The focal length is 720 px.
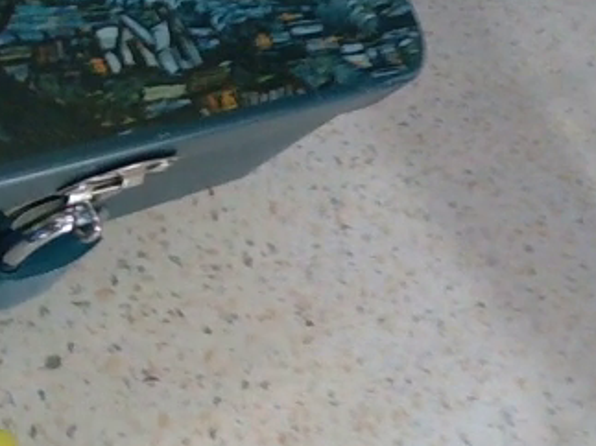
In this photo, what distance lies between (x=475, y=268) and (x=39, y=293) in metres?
0.17

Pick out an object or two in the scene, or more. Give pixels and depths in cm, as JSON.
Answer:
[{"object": "padlock", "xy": [15, 268], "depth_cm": 14.9}, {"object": "tabletop", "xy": [388, 375], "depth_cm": 23.4}]

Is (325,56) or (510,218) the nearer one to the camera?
(325,56)

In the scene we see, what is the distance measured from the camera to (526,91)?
1.128 feet

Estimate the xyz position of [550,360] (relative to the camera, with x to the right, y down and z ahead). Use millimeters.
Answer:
(104, 57, 289)

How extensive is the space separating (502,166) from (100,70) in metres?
0.23

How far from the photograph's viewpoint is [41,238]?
14.2 cm

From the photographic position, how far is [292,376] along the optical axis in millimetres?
212

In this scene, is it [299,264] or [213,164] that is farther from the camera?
[299,264]

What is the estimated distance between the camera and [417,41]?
0.564 feet

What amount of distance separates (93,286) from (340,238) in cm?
8.6

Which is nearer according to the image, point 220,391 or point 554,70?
point 220,391

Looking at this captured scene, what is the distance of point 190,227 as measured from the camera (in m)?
0.21

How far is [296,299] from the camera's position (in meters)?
0.22

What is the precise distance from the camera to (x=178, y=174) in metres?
0.16

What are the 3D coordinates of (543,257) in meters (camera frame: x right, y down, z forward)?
(0.108, 0.015, 0.308)

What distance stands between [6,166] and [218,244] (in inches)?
4.31

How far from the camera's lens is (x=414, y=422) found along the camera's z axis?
0.770ft
